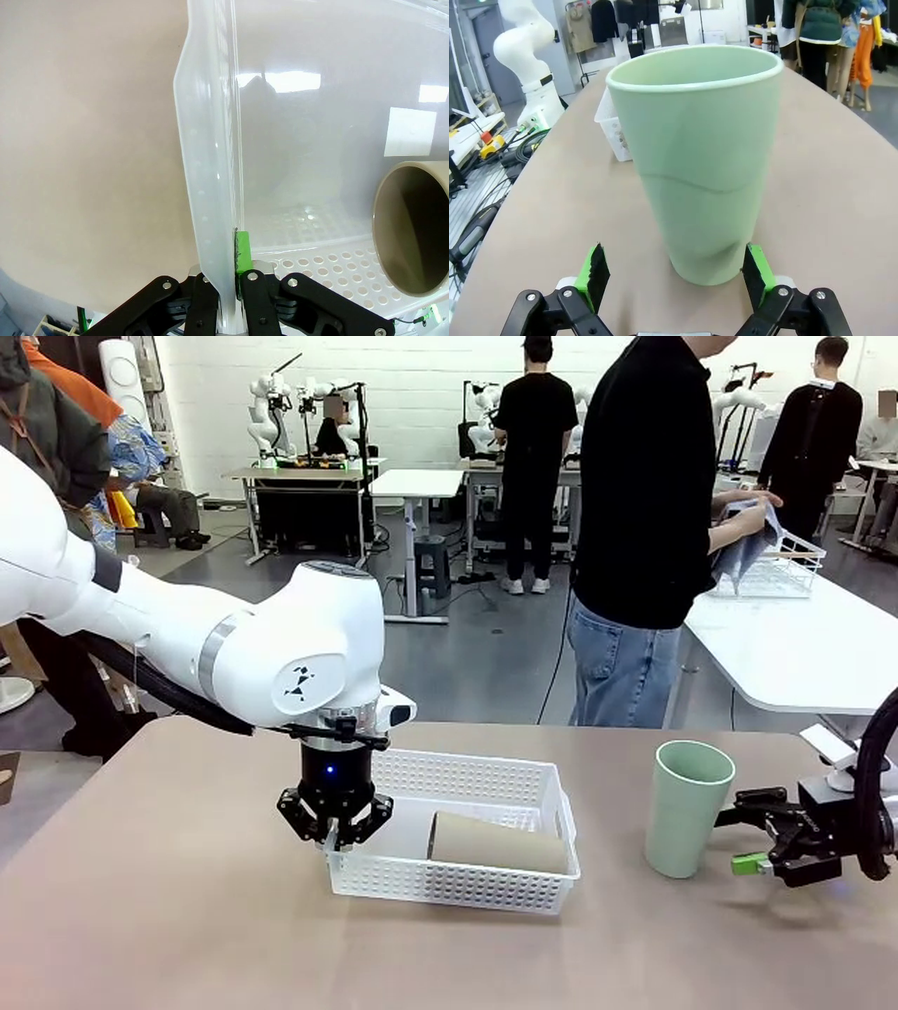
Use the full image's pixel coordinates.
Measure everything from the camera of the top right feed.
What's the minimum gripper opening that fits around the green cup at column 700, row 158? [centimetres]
Looks like 7.2cm.

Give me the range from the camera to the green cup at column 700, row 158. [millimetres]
Its depth is about 107mm.

